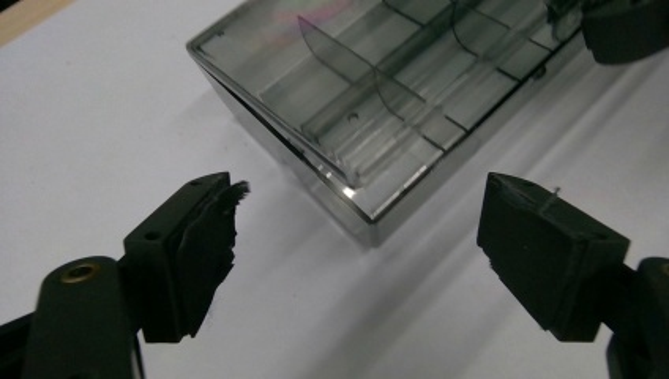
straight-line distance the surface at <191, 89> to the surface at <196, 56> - 0.06 m.
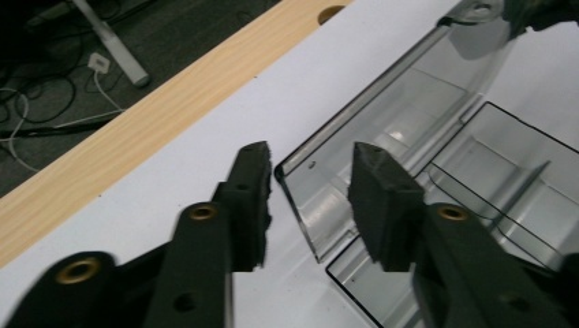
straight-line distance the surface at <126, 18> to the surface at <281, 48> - 1.38 m.
